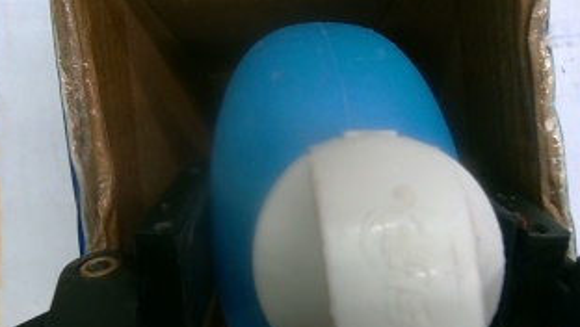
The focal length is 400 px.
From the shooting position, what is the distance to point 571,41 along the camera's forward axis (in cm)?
25.1

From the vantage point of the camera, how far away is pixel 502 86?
0.302ft

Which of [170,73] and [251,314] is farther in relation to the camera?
[170,73]

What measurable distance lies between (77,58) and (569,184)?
0.276 m

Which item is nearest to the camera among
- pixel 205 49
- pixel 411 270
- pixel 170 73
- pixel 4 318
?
pixel 411 270

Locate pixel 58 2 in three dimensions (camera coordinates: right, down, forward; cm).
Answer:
(-4.7, -3.3, 8.2)

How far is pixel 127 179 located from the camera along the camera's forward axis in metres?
0.086

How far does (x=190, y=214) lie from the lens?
76 millimetres

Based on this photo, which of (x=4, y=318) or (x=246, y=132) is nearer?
(x=246, y=132)

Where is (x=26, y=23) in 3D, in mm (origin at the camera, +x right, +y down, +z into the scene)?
(-168, -90, 257)

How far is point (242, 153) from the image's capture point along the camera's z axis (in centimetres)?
7.9

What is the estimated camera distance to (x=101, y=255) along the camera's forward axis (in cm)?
7.2

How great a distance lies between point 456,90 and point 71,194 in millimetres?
236

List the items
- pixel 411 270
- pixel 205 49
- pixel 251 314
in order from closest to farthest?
pixel 411 270, pixel 251 314, pixel 205 49

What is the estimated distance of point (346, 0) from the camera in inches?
5.94

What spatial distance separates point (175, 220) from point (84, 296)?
0.061 feet

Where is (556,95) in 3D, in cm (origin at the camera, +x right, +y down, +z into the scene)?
(17.0, -4.3, 25.4)

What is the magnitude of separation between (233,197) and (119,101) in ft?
0.142

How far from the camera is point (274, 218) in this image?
0.204 ft

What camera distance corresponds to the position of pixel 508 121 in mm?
91

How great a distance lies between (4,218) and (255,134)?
25.3 centimetres

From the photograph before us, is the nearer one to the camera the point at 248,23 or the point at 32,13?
the point at 248,23

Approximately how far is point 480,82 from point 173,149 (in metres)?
0.091
